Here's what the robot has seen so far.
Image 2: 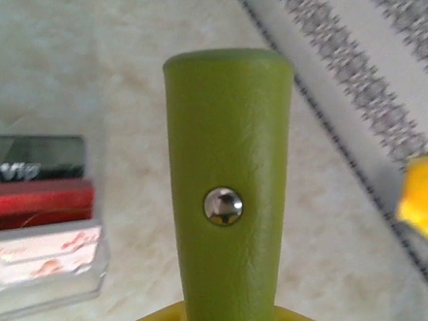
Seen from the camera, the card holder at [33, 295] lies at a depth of 30.2 cm.
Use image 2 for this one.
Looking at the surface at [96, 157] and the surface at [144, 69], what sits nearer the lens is the surface at [96, 157].
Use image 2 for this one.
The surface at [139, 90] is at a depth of 48.8 cm.
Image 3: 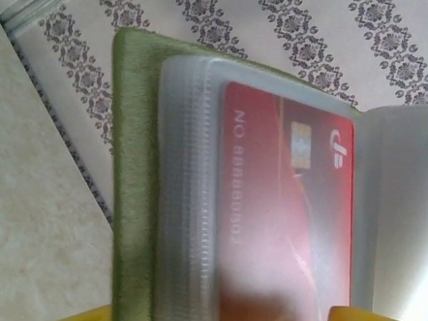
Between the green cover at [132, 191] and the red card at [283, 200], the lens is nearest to the green cover.
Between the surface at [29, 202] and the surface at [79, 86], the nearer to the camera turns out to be the surface at [29, 202].
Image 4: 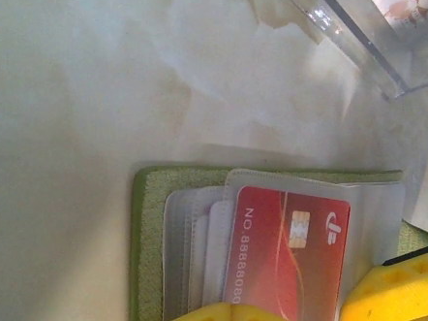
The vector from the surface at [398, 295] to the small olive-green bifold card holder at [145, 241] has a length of 9.9 cm.
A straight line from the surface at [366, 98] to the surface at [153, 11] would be 11.6 cm long.
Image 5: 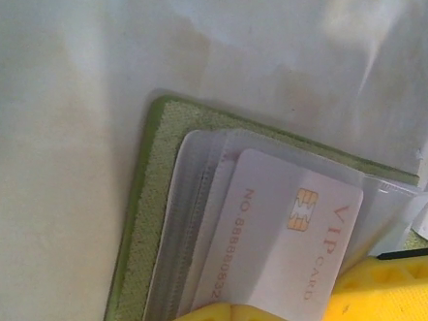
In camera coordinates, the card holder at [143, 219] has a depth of 8.0 cm.
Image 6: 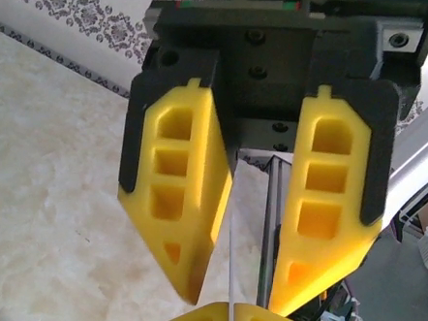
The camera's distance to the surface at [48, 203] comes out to 44.0 cm.
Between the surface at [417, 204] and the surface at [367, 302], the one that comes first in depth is the surface at [367, 302].
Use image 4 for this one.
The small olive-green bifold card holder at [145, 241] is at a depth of 8.5 cm.
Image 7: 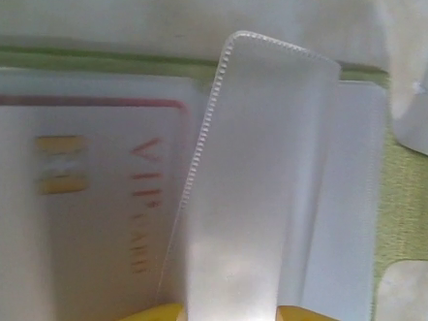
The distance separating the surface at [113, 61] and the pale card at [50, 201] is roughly 3.5 cm.
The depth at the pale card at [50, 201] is 7.5 cm.
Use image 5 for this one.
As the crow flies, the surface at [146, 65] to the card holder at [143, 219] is 3.1 cm.
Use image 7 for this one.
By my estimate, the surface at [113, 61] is 8.9 cm from the camera.
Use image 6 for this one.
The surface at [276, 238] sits 58.1 cm from the camera.
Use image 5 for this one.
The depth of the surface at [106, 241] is 7.7 cm.
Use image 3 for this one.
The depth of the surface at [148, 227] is 7.6 cm.
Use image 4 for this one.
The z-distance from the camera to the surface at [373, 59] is 17.1 cm.
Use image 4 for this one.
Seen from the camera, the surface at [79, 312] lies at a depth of 7.7 cm.
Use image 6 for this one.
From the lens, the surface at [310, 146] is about 10.4 cm away.
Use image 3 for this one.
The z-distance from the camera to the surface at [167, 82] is 8.0 cm.
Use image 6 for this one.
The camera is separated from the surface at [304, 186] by 10.2 cm.
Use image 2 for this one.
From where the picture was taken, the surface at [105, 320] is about 31.9 cm away.
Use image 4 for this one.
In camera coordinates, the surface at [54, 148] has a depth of 7.2 cm.
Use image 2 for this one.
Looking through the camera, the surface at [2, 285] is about 28.3 cm away.
